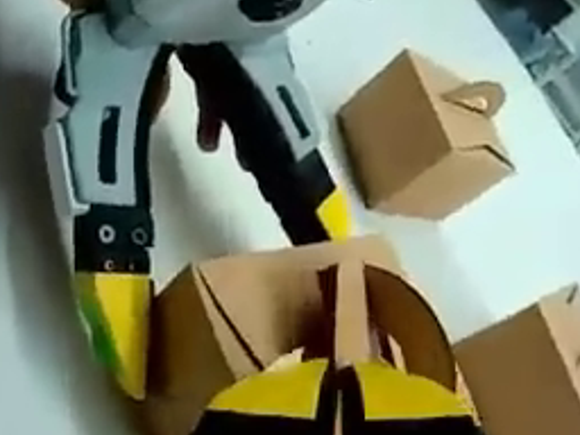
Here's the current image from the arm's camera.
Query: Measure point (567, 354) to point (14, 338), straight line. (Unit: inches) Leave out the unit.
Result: 11
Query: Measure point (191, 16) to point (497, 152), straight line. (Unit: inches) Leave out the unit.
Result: 11
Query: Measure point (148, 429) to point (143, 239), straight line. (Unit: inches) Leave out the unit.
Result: 3
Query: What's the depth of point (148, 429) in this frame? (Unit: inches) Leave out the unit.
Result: 7
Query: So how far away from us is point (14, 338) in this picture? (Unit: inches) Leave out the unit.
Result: 7
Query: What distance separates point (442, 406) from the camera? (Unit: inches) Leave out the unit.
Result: 4
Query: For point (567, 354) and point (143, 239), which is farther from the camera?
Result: point (567, 354)
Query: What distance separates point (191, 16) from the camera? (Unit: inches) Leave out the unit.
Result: 6
